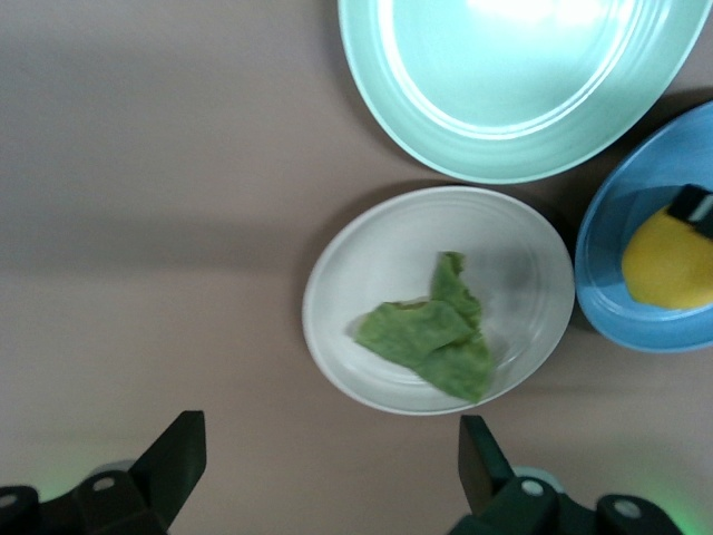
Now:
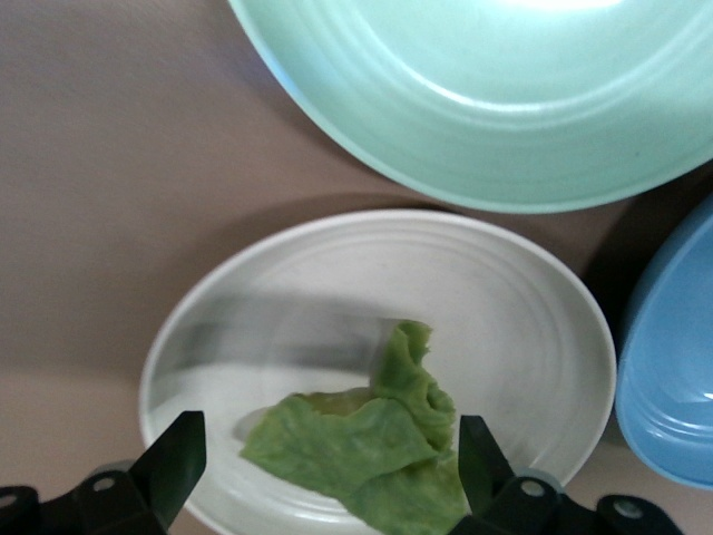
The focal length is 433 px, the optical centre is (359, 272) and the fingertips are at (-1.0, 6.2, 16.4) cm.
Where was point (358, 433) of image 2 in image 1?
[424, 320]
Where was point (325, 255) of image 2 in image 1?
[402, 216]
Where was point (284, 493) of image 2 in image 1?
[380, 365]
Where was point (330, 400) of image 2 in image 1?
[405, 304]
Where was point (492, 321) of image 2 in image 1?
[500, 248]
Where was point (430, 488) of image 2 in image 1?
[469, 354]
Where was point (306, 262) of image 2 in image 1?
[391, 221]
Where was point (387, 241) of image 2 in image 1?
[435, 205]
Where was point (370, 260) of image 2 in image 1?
[426, 217]
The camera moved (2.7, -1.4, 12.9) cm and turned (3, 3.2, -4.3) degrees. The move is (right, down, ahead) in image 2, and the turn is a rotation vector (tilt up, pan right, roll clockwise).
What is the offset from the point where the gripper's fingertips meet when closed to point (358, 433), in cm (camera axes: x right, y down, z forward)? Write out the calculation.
Match in image 1: (424, 320)
Lens distortion: small
Corrected for the turn = (424, 320) rotated by (-3, -3.2, 4.3) degrees = (395, 347)
Disparity in y = 347 - 433 = -86 px
Pixels from centre = 347 - 272 = 75 px
Depth = (focal length · move down - pixels from centre · move ahead) / disparity = (433 · (-1.4) - 75 · 12.9) / (-86) = (-606.2 - 967.5) / (-86) = -1573.7 / (-86) = 18.3 cm
Right of the camera = (x - centre x) · depth / focal length = (358 - 359) · 18.3 / 433 = 0.0 cm
Down from the camera = (y - centre y) · depth / focal length = (433 - 272) · 18.3 / 433 = 6.8 cm
From the fingertips = (right, down, depth) - fingertips = (0.0, 6.8, 18.3) - (-1.0, 6.2, 16.4) = (1.0, 0.6, 1.9) cm
Between the fingers? no
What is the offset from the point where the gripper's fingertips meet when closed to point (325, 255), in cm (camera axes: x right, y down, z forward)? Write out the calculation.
Match in image 1: (402, 216)
Lens distortion: small
Corrected for the turn = (402, 216) rotated by (-3, -3.2, 4.3) degrees = (381, 242)
Disparity in x = 381 - 325 = 56 px
Pixels from centre = 381 - 359 = 22 px
Depth = (focal length · move right - pixels from centre · move ahead) / disparity = (433 · 2.7 - 22 · 12.9) / 56 = (1169.1 - 283.8) / 56 = 885.3 / 56 = 15.8 cm
Right of the camera = (x - centre x) · depth / focal length = (325 - 359) · 15.8 / 433 = -1.2 cm
Down from the camera = (y - centre y) · depth / focal length = (255 - 272) · 15.8 / 433 = -0.6 cm
From the fingertips = (right, down, depth) - fingertips = (-1.2, -0.6, 15.8) - (-1.0, 6.2, 16.4) = (-0.2, -6.8, -0.6) cm
Between the fingers? no
